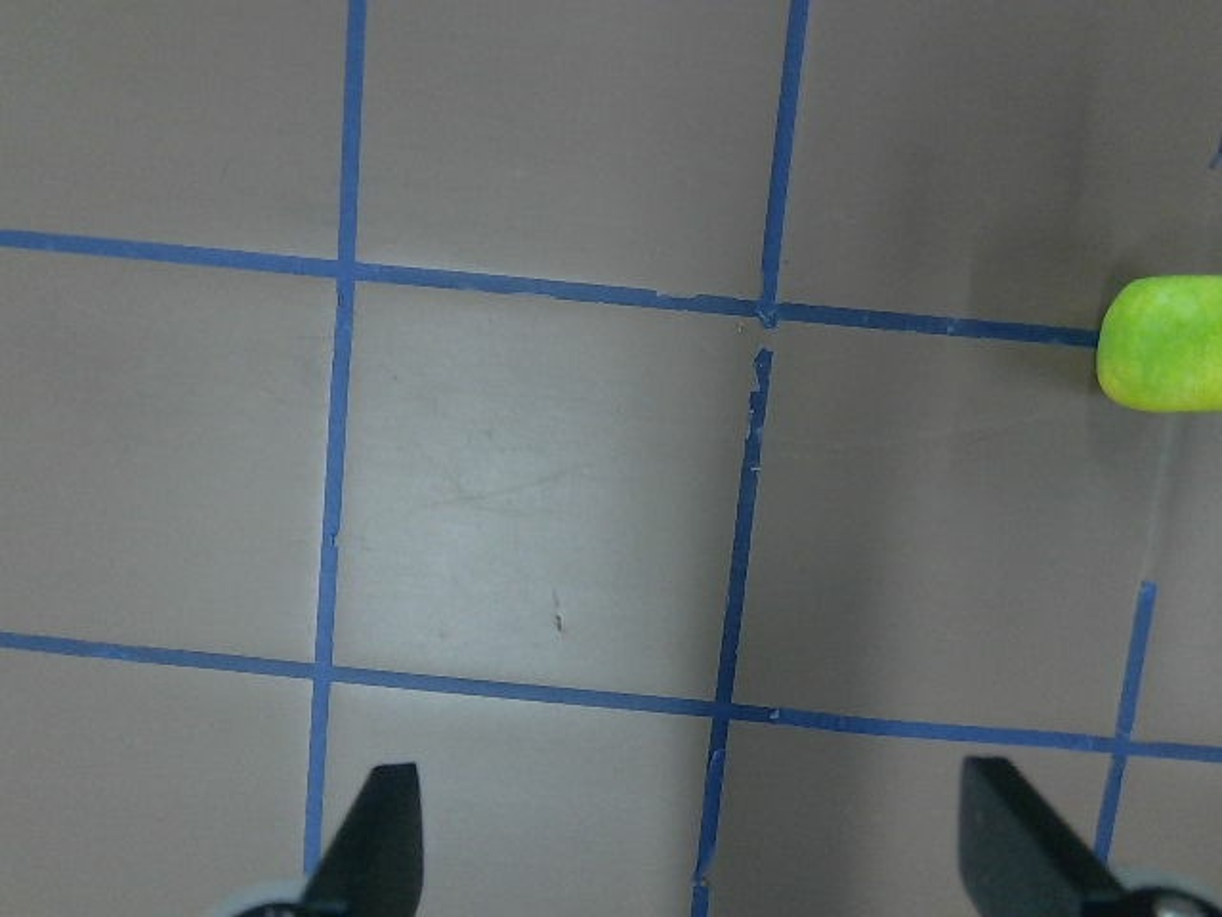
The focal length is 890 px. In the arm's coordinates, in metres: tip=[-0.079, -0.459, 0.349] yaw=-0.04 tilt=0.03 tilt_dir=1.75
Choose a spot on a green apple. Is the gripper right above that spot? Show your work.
Green apple: at (1159, 335)
Where the gripper would land: (646, 509)
Error right in the picture ≈ 0.253 m
Error up in the picture ≈ 0.092 m
Picture right, in the arm's axes = (cos(yaw), sin(yaw)) = (cos(-0.04), sin(-0.04)) = (0.999, -0.040)
Picture up, in the arm's axes = (-sin(yaw), cos(yaw)) = (0.040, 0.999)
Move = error right × picture right + error up × picture up = 0.253 × (0.999, -0.040) + 0.092 × (0.040, 0.999) = (0.256, 0.082) m
New position = tip + move = (-0.079, -0.459) + (0.256, 0.082) = (0.177, -0.377) m
Distance to move = √(0.256² + 0.082²) = 0.269 m
Lined up (within 0.02 m)? 0.269 ≥ 0.02, so no
